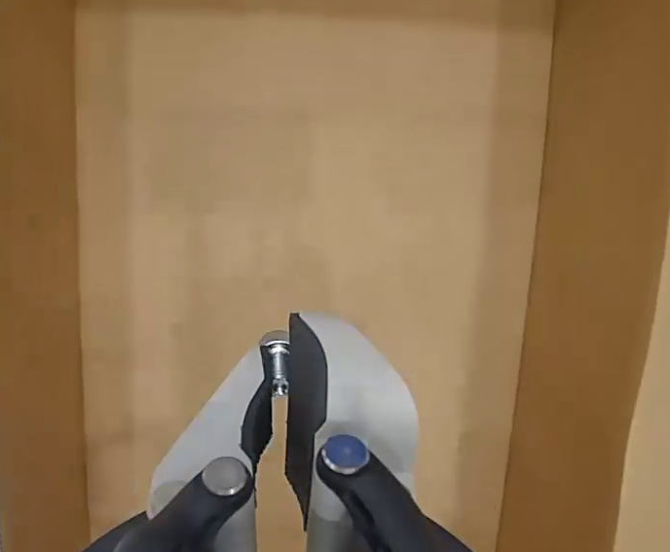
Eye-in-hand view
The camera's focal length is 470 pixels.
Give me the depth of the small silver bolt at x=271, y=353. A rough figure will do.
122 mm.
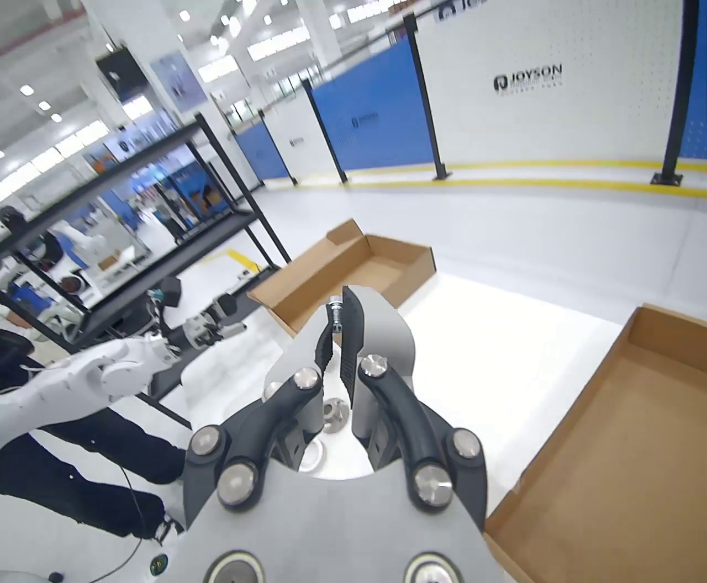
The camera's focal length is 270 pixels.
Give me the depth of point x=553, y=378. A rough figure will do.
333 mm.
